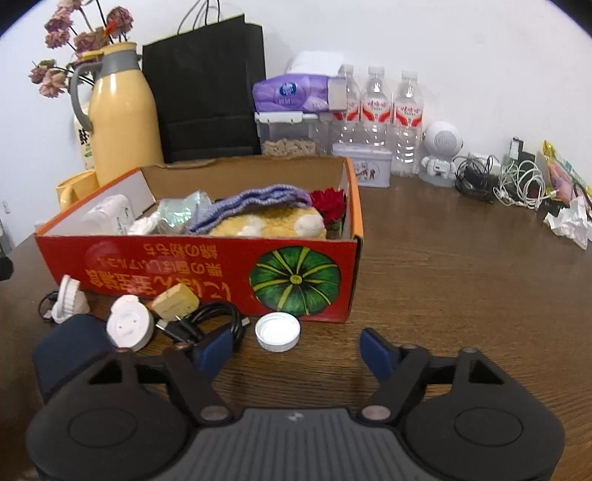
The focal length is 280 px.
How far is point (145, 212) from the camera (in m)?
0.39
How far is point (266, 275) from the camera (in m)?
0.18
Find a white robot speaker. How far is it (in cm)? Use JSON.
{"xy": [442, 152], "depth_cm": 45.8}
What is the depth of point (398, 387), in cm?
6.6
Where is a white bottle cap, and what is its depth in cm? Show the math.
Position in the image: (278, 331)
Endpoints: (254, 332), (300, 332)
Span in the image = 300 - 254 = 46 px
Actual span ≈ 3.1 cm
Depth = focal length · actual span / span in the image = 280 · 3.1 / 46 = 18.9 cm
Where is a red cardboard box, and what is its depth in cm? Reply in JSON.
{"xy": [207, 266], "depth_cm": 17.9}
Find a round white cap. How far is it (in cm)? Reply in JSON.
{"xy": [130, 328], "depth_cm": 17.6}
